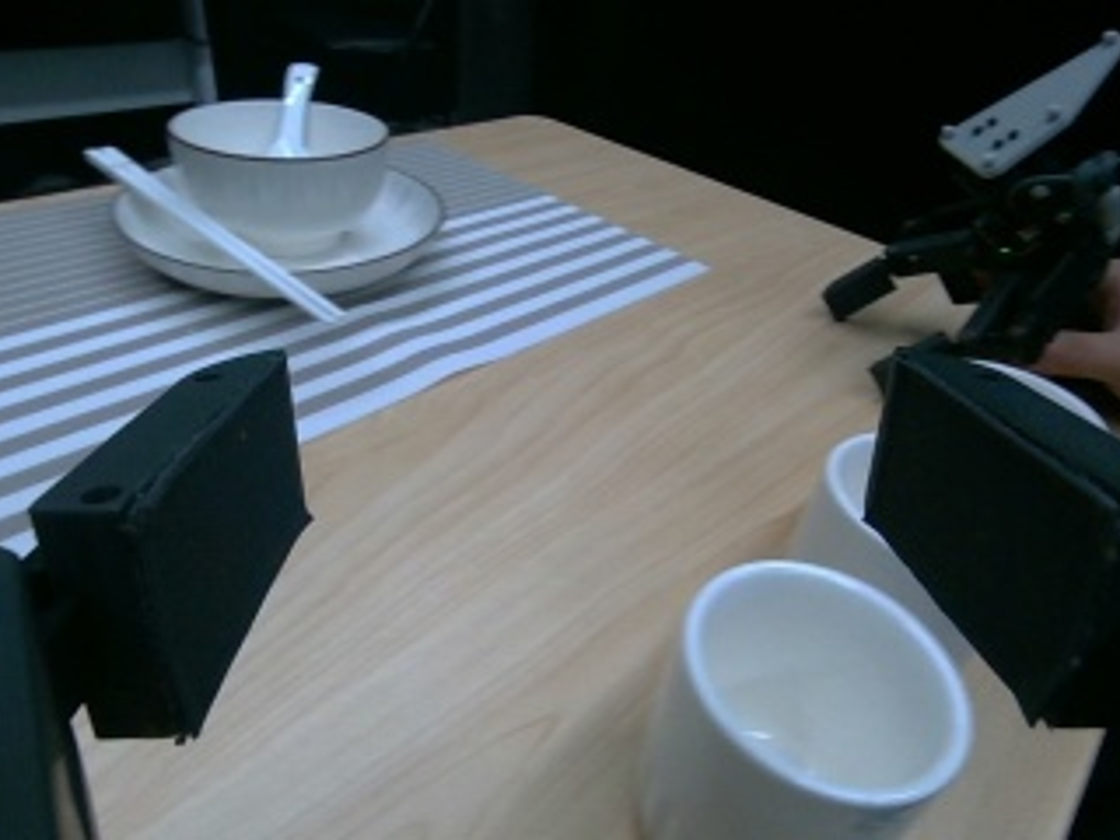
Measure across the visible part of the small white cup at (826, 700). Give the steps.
Physical size ≈ 7.0 cm
Endpoints: (656, 700), (967, 700)
Apparent size = 967 - 656 = 311 px
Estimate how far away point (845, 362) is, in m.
0.43
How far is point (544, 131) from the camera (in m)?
0.71
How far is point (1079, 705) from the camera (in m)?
0.07
